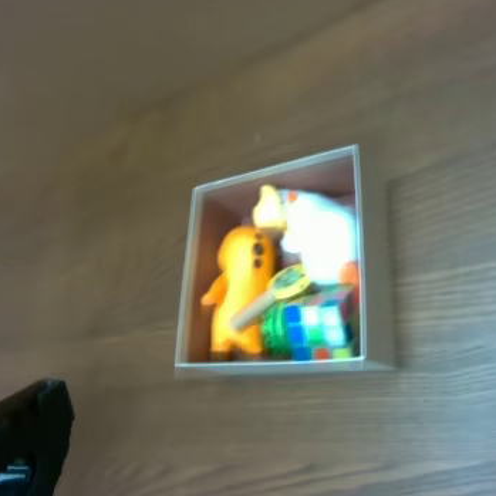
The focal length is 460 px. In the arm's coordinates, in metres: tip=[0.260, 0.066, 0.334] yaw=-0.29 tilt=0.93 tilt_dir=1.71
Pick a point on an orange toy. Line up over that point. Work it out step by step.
Orange toy: at (248, 246)
Where the gripper would land: (487, 422)
Error right in the image ≈ -0.202 m
Error up in the image ≈ 0.171 m
Image right, in the arm's axes = (cos(yaw), sin(yaw)) = (cos(-0.29), sin(-0.29)) = (0.958, -0.286)
Image up, in the arm's axes = (-sin(yaw), cos(yaw)) = (0.286, 0.958)
Move = error right × image right + error up × image up = -0.202 × (0.958, -0.286) + 0.171 × (0.286, 0.958) = (-0.145, 0.222) m
Goal = tip + move = (0.260, 0.066) + (-0.145, 0.222) = (0.115, 0.288) m
Length of the move = √((-0.145)² + 0.222²) = 0.265 m
Already lined up (within 0.02 m)? 0.265 ≥ 0.02, so no
